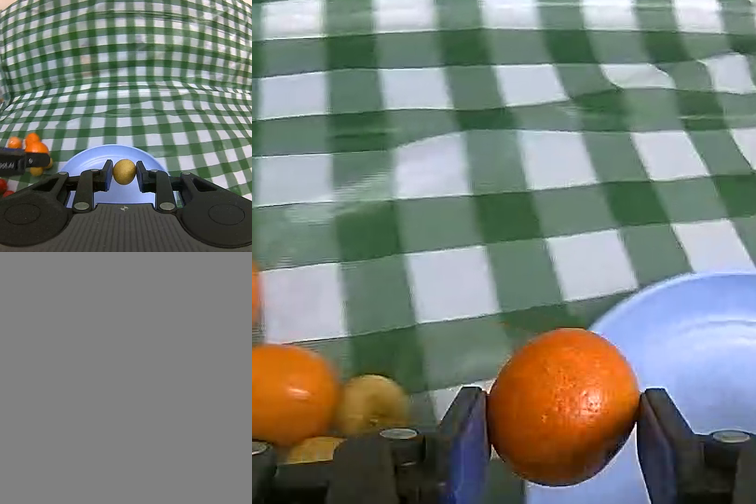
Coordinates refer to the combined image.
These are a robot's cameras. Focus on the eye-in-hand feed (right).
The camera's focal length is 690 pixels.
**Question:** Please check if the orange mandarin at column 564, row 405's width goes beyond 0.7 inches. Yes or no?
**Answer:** yes

